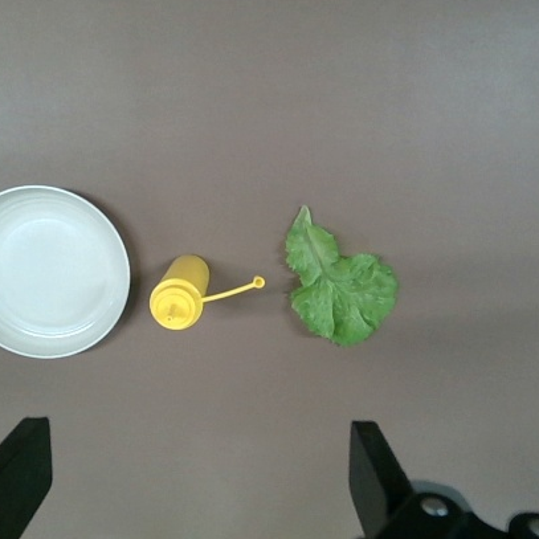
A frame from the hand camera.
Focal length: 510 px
If the yellow bottle located at <178, 298> and the leaf swapped places, which way would the yellow bottle located at <178, 298> have to move across the image, right or left? Right
If the image is turned a quarter turn clockwise, does the yellow bottle located at <178, 298> end up lower or higher than the leaf? Higher
